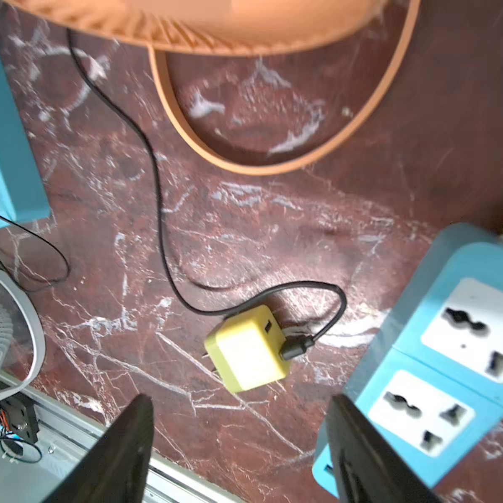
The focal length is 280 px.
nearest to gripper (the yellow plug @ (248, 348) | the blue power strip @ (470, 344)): yellow plug
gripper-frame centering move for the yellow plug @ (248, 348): right: 0.4 cm, down: 4.2 cm
